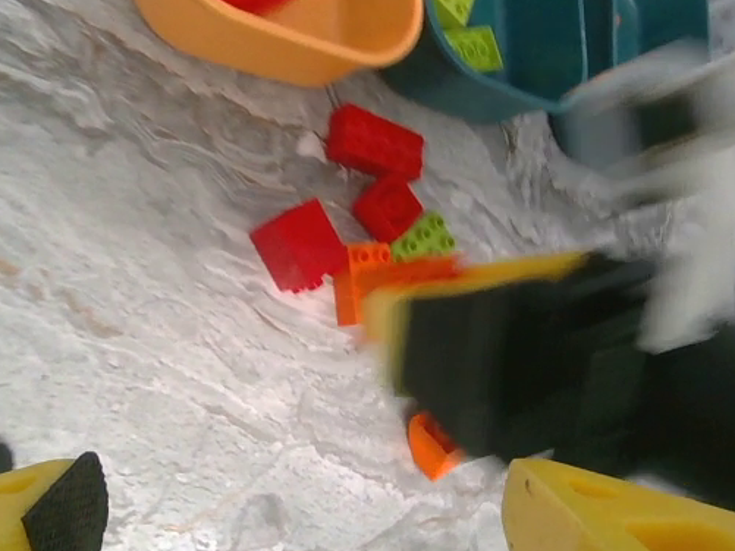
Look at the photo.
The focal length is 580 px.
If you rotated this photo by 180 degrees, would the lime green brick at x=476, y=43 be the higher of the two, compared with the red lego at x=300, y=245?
no
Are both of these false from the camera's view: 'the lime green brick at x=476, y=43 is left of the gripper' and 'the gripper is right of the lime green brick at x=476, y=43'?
yes
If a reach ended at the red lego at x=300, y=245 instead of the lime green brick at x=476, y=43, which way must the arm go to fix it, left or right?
right
